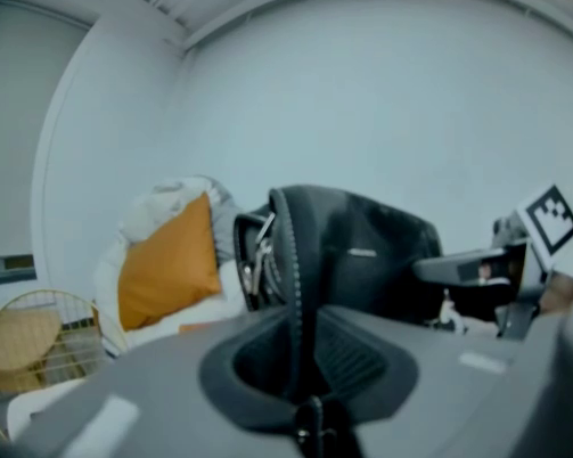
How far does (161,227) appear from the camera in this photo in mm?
585

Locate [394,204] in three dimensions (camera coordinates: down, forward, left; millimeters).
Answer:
(-93, 584, -417)

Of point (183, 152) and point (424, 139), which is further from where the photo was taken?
point (183, 152)

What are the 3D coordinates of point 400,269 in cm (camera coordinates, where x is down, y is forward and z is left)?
(4.2, 15.0, -11.4)

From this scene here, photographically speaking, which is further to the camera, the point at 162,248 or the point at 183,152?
the point at 183,152

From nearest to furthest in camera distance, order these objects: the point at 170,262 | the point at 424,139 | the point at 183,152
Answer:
1. the point at 170,262
2. the point at 424,139
3. the point at 183,152

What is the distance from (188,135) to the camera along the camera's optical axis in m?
1.125

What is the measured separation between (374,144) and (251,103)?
2.450ft

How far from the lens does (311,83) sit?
71.2 cm

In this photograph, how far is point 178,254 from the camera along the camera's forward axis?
1.542ft

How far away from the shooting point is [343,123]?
0.657 meters

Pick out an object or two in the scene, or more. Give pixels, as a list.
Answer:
- backpack (375, 254)

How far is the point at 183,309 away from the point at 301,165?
2.323 ft

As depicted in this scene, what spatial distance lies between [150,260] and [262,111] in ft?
2.908

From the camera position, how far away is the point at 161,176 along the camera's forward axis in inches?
50.28

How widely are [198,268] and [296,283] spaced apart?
0.426 metres

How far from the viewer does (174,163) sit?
3.890ft

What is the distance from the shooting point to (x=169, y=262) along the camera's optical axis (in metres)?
0.462
